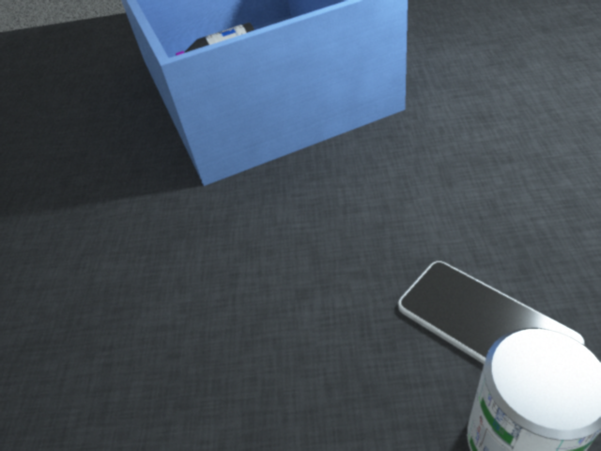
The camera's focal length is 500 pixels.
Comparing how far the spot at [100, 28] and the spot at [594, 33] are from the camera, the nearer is the spot at [594, 33].
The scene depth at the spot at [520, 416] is 296 millimetres.
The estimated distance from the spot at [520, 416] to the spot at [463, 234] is 268 millimetres.
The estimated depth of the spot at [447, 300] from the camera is 475 millimetres.
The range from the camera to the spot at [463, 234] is 539 millimetres.
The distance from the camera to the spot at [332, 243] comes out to 554 millimetres.
